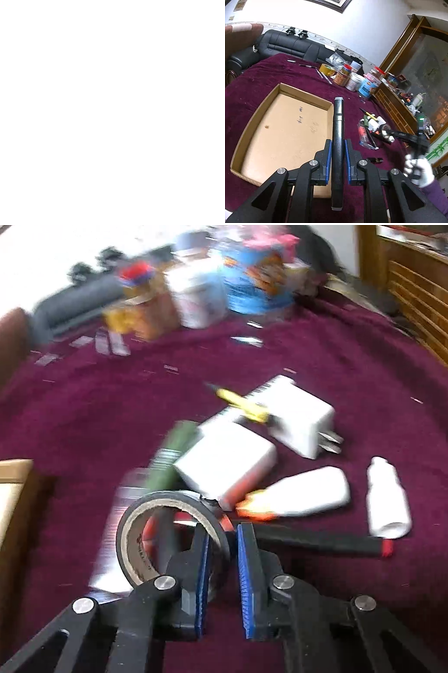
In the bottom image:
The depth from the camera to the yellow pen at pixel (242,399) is 240 millimeters.
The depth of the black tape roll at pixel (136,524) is 136 millimeters.
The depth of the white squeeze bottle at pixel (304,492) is 172 millimeters.
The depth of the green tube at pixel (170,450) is 214 millimeters.
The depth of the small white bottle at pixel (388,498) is 151 millimeters.
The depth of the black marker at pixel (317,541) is 153 millimeters.
